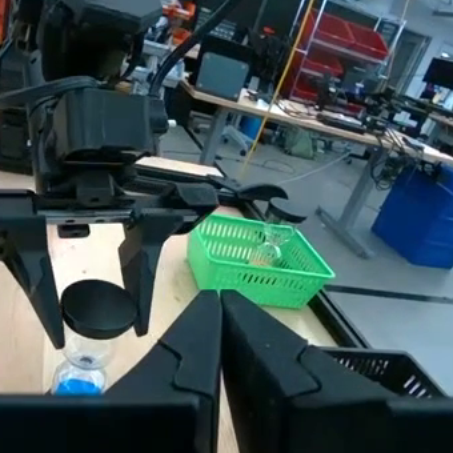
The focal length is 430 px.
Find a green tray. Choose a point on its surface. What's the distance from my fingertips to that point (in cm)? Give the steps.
Where the fingertips would meet: at (216, 305), depth ≈ 10.9 cm
Green tray: at (281, 285), depth ≈ 46.8 cm
Ahead = object depth - fingertip depth = 46.8 - 10.9 = 35.9 cm
Right of the fingertips ≈ 10.5 cm
Down from the fingertips ≈ 3.9 cm
Straight-line distance = sqrt(ahead^2 + right^2 + down^2) = sqrt(35.9^2 + 10.5^2 + 3.9^2) = 37.6 cm
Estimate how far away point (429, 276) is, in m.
2.894
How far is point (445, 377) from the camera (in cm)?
192.8
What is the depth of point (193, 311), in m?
0.091
